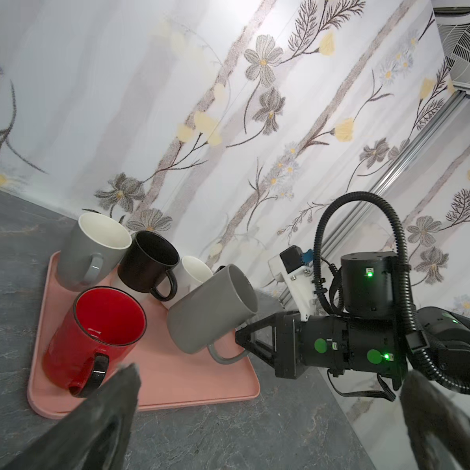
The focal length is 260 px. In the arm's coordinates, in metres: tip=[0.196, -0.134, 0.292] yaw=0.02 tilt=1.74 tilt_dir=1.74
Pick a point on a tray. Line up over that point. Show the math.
Tray: pixel (168, 381)
Spot straight below the gripper: below the picture
Gap right in the picture ≈ 0.044 m
Gap up in the picture ≈ 0.271 m
Picture right, in the arm's axes = (cos(yaw), sin(yaw)) = (cos(0.02), sin(0.02)) = (1.000, 0.020)
Picture up, in the arm's axes = (-sin(yaw), cos(yaw)) = (-0.020, 1.000)
Move = gap right × picture right + gap up × picture up = 0.044 × (1.000, 0.020) + 0.271 × (-0.020, 1.000) = (0.039, 0.272) m
Target = tip + move = (0.196, -0.134) + (0.039, 0.272) = (0.235, 0.138) m
Distance to move = √(0.039² + 0.272²) = 0.275 m
Lined up already (within 0.02 m)? 0.275 ≥ 0.02, so no
